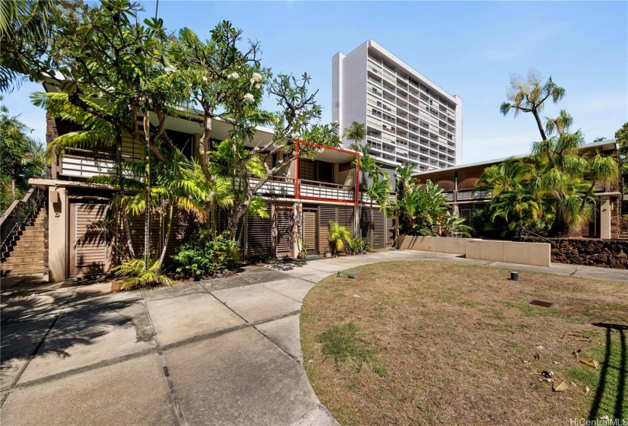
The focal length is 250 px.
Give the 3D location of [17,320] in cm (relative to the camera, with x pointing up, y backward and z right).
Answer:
(-223, -508, -615)

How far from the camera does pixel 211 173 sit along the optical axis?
9.52m

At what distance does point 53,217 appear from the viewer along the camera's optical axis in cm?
833

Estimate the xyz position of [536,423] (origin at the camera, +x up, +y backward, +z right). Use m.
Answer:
(-2.08, -2.43, 2.20)

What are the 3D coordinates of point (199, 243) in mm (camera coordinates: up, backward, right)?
(-1088, -8875, -4158)

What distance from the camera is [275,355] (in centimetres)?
373

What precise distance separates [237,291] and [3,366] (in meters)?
4.20

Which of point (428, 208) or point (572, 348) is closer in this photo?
point (572, 348)

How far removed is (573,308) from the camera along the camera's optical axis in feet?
18.7

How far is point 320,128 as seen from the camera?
10.6 metres

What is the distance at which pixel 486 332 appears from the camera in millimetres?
4461

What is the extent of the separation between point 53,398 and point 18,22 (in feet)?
21.9

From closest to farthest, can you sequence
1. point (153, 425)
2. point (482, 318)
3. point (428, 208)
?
point (153, 425) → point (482, 318) → point (428, 208)

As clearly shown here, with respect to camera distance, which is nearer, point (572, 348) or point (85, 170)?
point (572, 348)

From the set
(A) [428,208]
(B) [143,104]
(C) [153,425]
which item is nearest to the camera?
(C) [153,425]

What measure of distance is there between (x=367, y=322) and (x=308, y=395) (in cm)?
230

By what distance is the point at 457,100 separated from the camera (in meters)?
70.9

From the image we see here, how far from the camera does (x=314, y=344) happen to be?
13.3ft

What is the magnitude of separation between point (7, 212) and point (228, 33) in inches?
430

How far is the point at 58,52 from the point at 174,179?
3.80 meters

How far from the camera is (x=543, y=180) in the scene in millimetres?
12969

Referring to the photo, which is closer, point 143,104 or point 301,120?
point 143,104

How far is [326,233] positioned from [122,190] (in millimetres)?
10195
